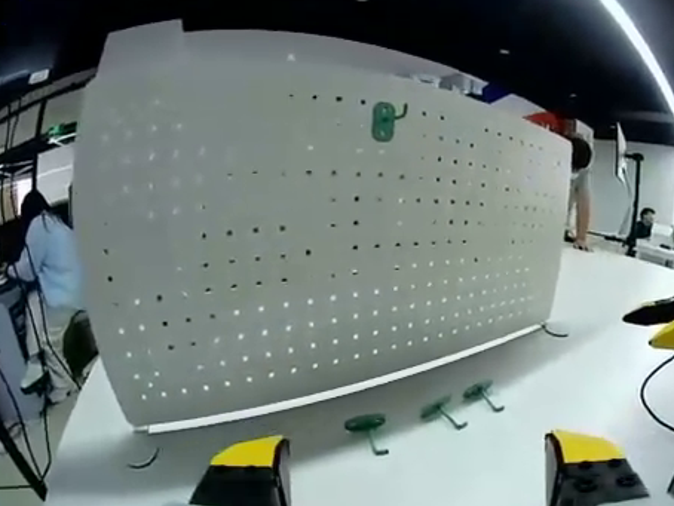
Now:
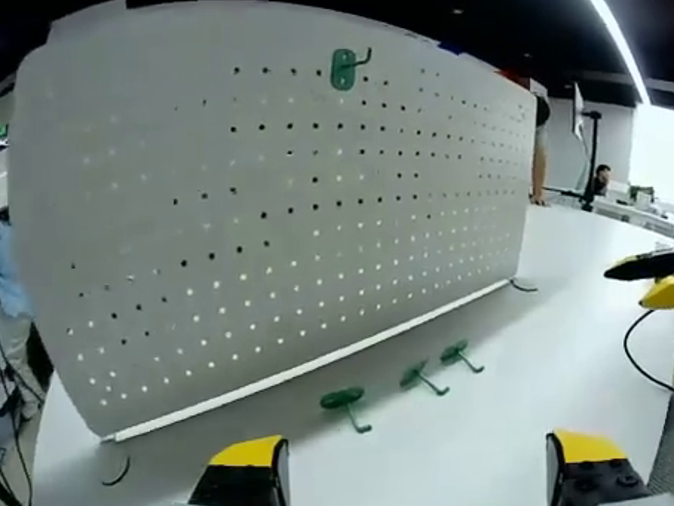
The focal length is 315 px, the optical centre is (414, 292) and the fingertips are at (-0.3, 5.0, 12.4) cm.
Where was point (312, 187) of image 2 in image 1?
[353, 230]
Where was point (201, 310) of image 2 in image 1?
[244, 330]
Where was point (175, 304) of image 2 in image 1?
[221, 322]
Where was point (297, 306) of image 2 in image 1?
[333, 336]
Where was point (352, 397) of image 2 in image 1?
[374, 423]
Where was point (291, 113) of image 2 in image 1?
[335, 161]
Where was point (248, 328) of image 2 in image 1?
[287, 351]
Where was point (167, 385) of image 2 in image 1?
[205, 391]
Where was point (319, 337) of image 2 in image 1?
[352, 366]
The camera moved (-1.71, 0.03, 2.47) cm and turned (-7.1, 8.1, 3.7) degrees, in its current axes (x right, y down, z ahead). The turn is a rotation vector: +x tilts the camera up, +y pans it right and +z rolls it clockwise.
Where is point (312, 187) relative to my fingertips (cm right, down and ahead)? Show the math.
Match in image 1: (353, 230)
Lens distortion: too large to triangulate
Depth: about 26.8 cm
Right of the camera: about -9.4 cm
Down from the camera: about -9.7 cm
Offset = (right, down, depth) - fingertips = (-9.4, -9.7, 26.8) - (-0.3, 5.0, 12.4) = (-9.1, -14.7, 14.4) cm
Between the fingers? no
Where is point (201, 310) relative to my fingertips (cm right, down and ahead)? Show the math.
Match in image 1: (244, 330)
Lens distortion: too large to triangulate
Depth: about 22.9 cm
Right of the camera: about -18.7 cm
Down from the camera: about 1.6 cm
Offset = (right, down, depth) - fingertips = (-18.7, 1.6, 22.9) - (-0.3, 5.0, 12.4) = (-18.4, -3.4, 10.5) cm
Between the fingers? no
